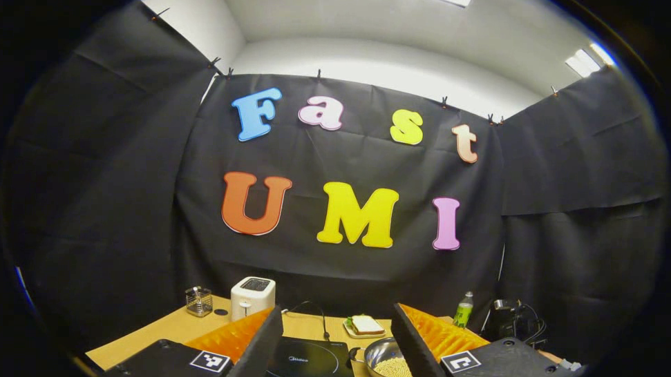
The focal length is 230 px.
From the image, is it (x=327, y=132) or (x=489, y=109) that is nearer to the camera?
(x=327, y=132)

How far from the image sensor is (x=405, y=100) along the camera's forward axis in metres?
1.143

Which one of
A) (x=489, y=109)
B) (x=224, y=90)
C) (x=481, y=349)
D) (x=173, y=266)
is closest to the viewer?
(x=481, y=349)

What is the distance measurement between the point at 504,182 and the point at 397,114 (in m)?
0.757

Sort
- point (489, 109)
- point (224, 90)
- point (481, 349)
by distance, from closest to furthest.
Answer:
1. point (481, 349)
2. point (224, 90)
3. point (489, 109)

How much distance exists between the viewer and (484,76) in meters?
1.518

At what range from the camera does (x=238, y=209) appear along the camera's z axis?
0.882 m

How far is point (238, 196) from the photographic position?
89.6cm

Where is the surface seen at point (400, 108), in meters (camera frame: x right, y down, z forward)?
(0.353, -0.518, 1.123)

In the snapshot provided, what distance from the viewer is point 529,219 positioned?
2.533 ft

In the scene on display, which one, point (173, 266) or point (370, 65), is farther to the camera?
point (370, 65)

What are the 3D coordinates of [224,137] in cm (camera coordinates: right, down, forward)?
(-53.2, -29.2, 95.4)

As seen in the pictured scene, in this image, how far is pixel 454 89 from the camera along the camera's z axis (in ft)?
4.833

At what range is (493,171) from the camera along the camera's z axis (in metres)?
1.026

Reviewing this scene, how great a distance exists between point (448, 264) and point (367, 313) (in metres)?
0.459

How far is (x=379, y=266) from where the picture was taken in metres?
0.891

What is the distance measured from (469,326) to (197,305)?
47.24 inches

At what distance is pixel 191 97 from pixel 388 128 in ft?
3.330

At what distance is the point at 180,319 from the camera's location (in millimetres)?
449

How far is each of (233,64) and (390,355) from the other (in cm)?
224.8

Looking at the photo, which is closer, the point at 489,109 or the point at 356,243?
the point at 356,243

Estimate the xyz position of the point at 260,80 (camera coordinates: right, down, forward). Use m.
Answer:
(-0.426, -0.709, 1.069)

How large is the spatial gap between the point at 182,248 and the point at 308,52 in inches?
72.23
